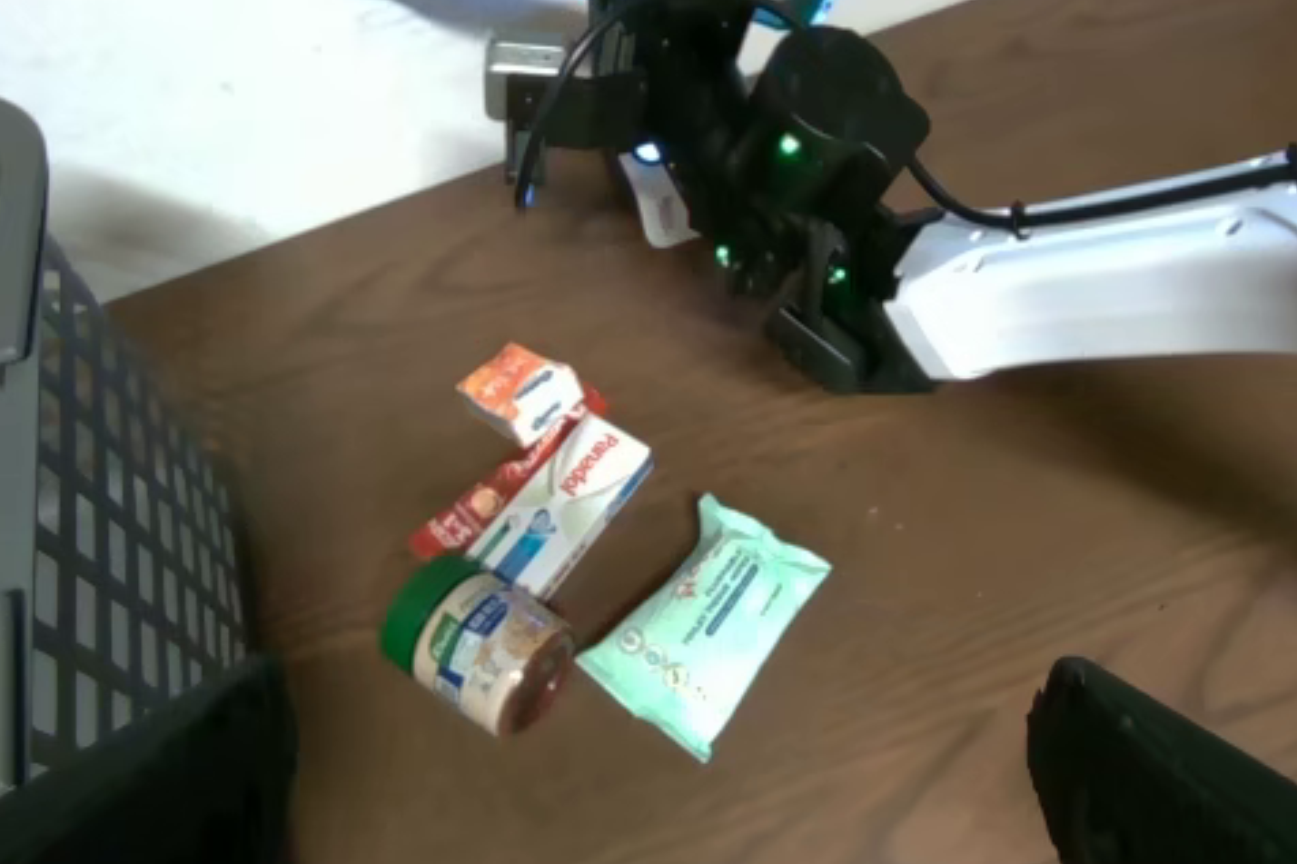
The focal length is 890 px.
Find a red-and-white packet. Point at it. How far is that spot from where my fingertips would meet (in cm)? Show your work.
Where the fingertips would meet: at (648, 706), depth ≈ 9.5 cm
Red-and-white packet: at (450, 530), depth ≈ 54.2 cm
Ahead = object depth - fingertip depth = 54.2 - 9.5 = 44.7 cm
Right of the fingertips ≈ -12.5 cm
Down from the fingertips ≈ 5.0 cm
Total distance = sqrt(ahead^2 + right^2 + down^2) = sqrt(44.7^2 + (-12.5)^2 + 5.0^2) = 46.7 cm
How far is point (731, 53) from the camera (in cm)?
42.7
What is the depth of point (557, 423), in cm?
56.1
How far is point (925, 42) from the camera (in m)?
0.773
